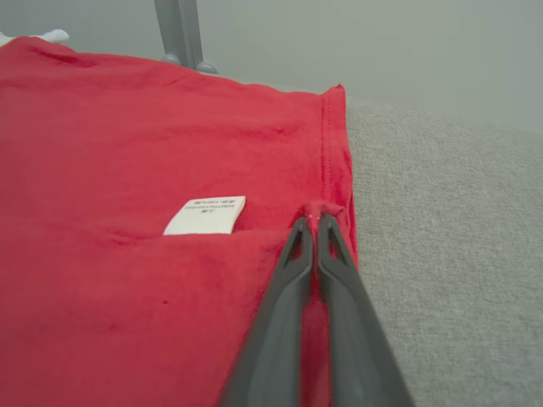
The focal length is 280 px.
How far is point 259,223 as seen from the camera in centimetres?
13.1

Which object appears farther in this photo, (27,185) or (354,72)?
(354,72)

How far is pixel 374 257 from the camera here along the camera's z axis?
13.3 centimetres

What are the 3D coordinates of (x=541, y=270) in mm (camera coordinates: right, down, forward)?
(149, 37, 135)

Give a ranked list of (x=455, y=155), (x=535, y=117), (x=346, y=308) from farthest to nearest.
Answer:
(x=535, y=117) > (x=455, y=155) > (x=346, y=308)

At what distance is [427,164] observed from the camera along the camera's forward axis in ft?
0.617

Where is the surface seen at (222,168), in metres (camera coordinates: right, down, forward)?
(-0.027, -0.019, 0.161)

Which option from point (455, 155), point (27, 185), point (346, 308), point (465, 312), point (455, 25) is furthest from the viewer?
point (455, 25)

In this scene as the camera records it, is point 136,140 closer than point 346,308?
No

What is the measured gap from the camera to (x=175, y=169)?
0.158 metres

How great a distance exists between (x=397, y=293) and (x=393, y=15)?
0.494 meters

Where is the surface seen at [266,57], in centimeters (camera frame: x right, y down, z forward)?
(-0.8, -27.2, 52.2)

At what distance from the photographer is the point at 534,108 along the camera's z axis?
50.9 cm

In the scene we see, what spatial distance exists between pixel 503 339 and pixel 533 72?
608 millimetres

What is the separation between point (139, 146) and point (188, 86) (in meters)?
0.081

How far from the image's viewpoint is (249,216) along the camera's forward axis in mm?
135

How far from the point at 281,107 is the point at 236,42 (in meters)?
0.374

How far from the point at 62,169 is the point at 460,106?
2.140ft

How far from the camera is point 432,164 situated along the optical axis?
19.0 cm

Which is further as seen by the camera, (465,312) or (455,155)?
(455,155)

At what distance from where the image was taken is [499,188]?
179 mm

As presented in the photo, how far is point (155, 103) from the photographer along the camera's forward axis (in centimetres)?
20.2

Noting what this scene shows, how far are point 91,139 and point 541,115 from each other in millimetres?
770
